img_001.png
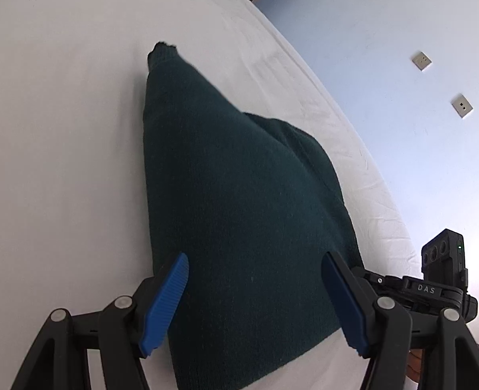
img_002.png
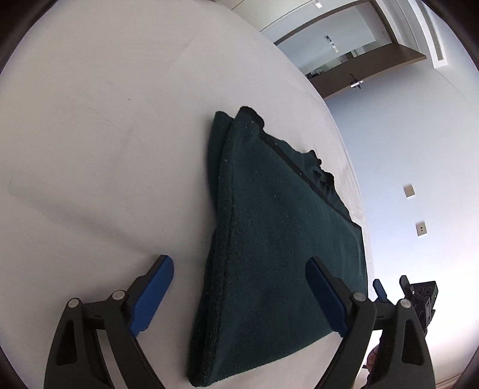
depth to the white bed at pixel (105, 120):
9.4 centimeters.
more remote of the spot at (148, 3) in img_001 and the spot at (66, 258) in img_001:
The spot at (148, 3) in img_001.
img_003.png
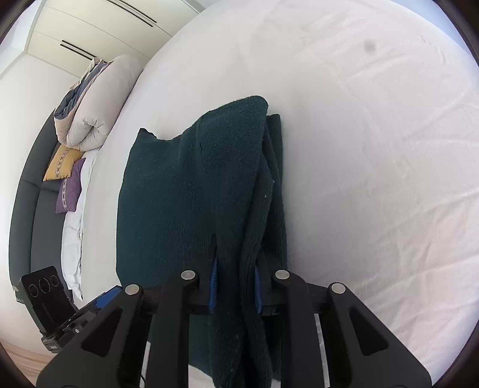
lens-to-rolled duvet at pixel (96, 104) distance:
74.8 centimeters.
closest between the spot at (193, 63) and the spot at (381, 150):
The spot at (381, 150).
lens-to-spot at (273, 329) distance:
8.9 centimeters.
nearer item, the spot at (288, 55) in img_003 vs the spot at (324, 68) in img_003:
The spot at (324, 68) in img_003.
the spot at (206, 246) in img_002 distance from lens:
12.7 centimeters.
